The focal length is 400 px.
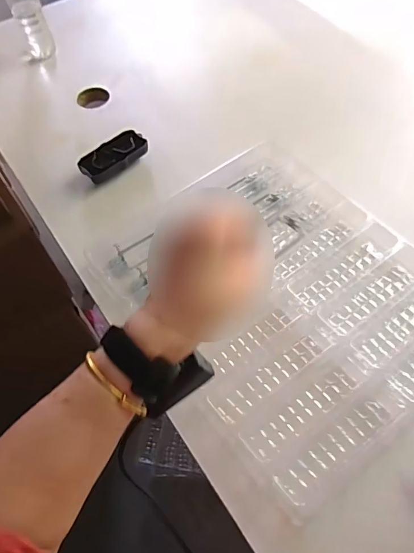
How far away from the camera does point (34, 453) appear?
0.28m

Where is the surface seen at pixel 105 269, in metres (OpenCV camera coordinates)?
(-0.136, -0.002, 0.557)

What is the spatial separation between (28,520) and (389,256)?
0.50m

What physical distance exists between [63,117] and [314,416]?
651 mm

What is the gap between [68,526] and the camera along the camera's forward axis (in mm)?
310

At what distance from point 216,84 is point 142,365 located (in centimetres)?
64.3

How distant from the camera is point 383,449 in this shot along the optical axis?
40.5 centimetres

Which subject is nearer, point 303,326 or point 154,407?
point 154,407

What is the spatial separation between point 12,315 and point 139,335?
67.4cm

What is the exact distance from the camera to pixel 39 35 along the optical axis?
0.82 m

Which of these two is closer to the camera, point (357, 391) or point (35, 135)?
point (357, 391)

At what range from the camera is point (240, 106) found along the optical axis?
29.40 inches

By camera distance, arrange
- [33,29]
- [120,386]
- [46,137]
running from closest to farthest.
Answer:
[120,386]
[46,137]
[33,29]

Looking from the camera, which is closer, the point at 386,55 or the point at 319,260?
the point at 319,260

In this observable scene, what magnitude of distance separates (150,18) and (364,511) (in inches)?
38.81

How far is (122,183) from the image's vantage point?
66.1cm

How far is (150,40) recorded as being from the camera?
0.90 m

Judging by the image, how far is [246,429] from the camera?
426 millimetres

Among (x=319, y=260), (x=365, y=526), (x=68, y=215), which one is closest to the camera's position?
(x=365, y=526)

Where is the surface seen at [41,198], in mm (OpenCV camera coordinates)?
(-250, -109, 649)

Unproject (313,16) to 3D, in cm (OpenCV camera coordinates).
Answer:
(21.3, -49.5, 90.1)

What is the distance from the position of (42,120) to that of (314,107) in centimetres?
46.2

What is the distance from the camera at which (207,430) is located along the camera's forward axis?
42.7cm
